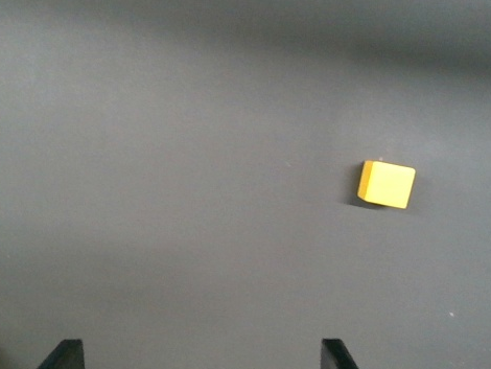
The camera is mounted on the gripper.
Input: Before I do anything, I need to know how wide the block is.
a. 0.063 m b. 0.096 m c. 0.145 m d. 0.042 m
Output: a
